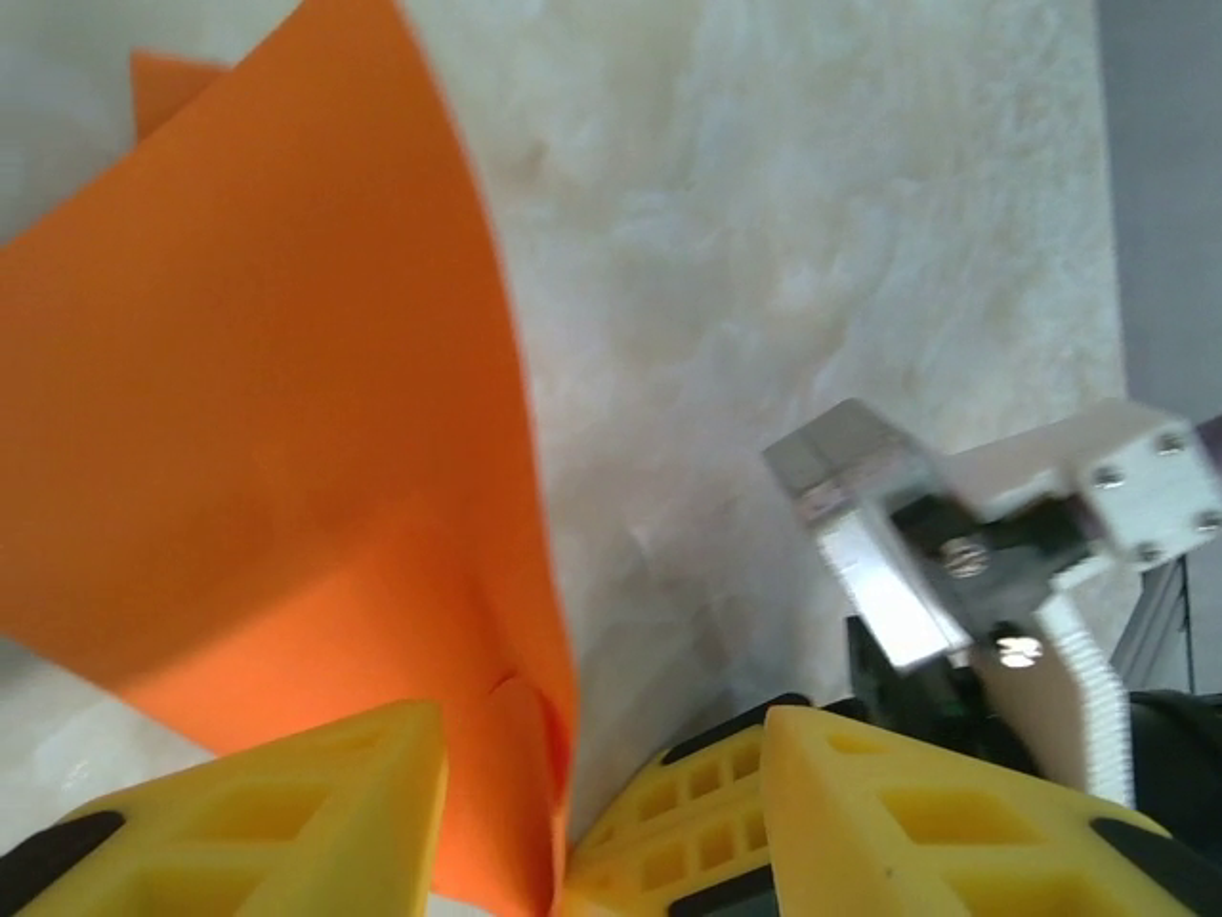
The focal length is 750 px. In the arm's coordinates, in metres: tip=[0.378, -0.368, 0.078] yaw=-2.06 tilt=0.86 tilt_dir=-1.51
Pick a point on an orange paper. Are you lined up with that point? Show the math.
Orange paper: pixel (270, 497)
Spot straight below the gripper: (382, 645)
Offset right in the picture ≈ -0.019 m
Offset up in the picture ≈ 0.027 m
Picture right, in the arm's axes = (cos(yaw), sin(yaw)) = (cos(-2.06), sin(-2.06)) = (-0.470, -0.883)
Picture up, in the arm's axes = (-sin(yaw), cos(yaw)) = (0.883, -0.470)
Move = offset right · picture right + offset up · picture up = -0.019 · (-0.470, -0.883) + 0.027 · (0.883, -0.470) = (0.033, 0.004) m
Target = tip + move = (0.378, -0.368) + (0.033, 0.004) = (0.411, -0.364) m
Length of the move = √(0.033² + 0.004²) = 0.033 m
Lined up (within 0.02 m)? 0.033 ≥ 0.02, so no
